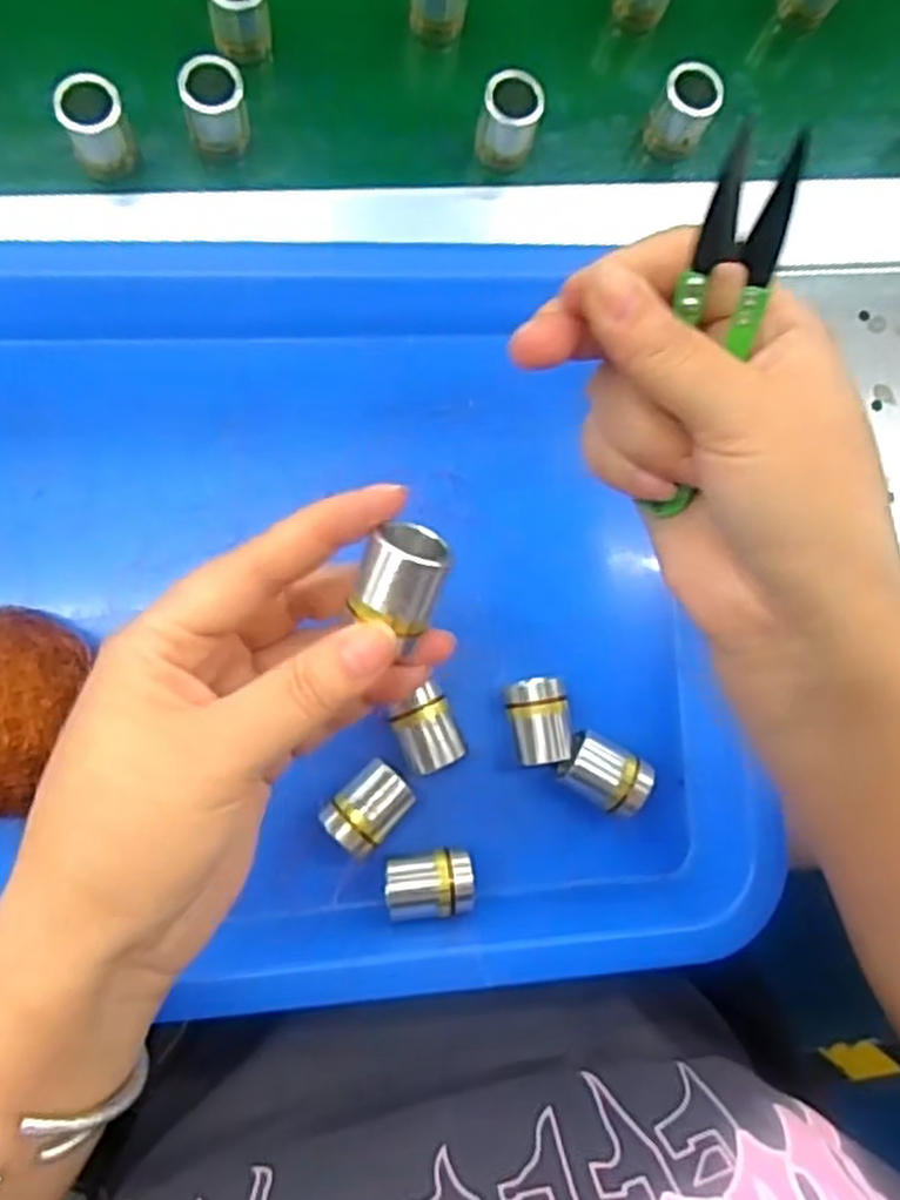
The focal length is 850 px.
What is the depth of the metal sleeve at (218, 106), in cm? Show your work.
Edges: (205, 53), (222, 157)
Real size ≈ 4.1 cm
Size in pixels = √((222 - 205)² + (157 - 53)²) = 105 px
Depth = focal length × real size / size in pixels = 850 × 4.1 / 105 = 33.2 cm
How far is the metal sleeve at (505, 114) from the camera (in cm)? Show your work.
Edges: (522, 70), (497, 172)
Real size ≈ 4.2 cm
Size in pixels = √((522 - 497)² + (172 - 70)²) = 105 px
Depth = focal length × real size / size in pixels = 850 × 4.2 / 105 = 34.0 cm
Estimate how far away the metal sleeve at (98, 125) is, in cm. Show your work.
Edges: (77, 72), (108, 179)
Real size ≈ 4.1 cm
Size in pixels = √((108 - 77)² + (179 - 72)²) = 111 px
Depth = focal length × real size / size in pixels = 850 × 4.1 / 111 = 31.4 cm
